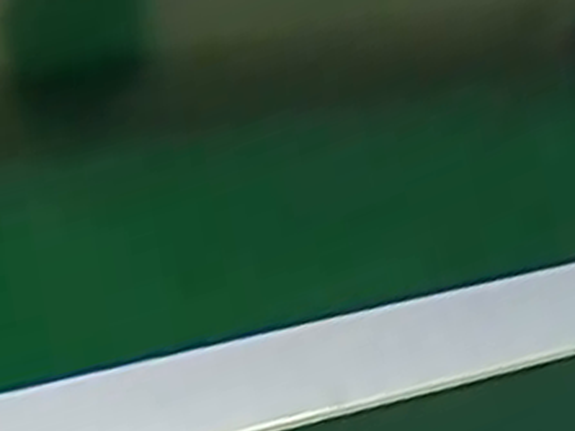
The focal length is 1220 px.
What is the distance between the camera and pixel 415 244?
1095 millimetres

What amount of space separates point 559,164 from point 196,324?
40.8 cm

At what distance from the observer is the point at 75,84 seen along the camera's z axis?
4.246 ft

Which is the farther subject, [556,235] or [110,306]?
[110,306]

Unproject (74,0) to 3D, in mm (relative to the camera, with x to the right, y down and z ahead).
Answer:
(-227, -230, 1309)

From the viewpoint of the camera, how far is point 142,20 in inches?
50.38

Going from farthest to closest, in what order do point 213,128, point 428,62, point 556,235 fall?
point 213,128 → point 428,62 → point 556,235

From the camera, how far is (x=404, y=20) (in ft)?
3.759

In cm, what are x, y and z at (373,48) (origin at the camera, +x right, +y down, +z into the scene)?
(7.5, -15.1, 115.5)

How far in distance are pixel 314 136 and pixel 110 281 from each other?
0.267 meters

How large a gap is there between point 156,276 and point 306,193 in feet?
0.619

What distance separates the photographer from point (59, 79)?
130.0 centimetres

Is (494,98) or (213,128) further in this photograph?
(213,128)

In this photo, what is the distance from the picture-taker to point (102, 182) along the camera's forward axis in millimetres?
1279

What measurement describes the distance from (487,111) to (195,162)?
31.4 cm

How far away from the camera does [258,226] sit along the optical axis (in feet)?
3.948

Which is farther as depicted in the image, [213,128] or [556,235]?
[213,128]

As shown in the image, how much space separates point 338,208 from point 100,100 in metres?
0.297

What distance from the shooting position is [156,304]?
125.3cm

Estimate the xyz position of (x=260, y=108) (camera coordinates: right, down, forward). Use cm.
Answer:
(-2.7, -10.4, 121.6)

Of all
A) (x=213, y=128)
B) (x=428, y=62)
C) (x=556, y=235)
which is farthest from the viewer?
(x=213, y=128)

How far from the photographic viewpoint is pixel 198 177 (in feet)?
4.068

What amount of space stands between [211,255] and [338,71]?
21.9 cm
